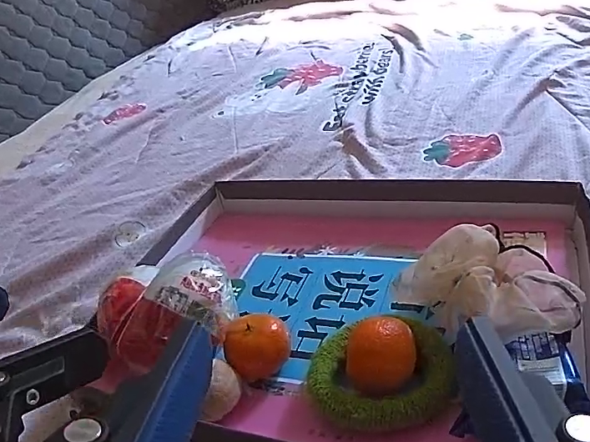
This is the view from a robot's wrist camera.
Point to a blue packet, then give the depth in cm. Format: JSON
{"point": [539, 352], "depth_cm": 22.4}
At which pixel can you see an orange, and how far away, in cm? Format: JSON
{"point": [382, 354], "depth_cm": 24.0}
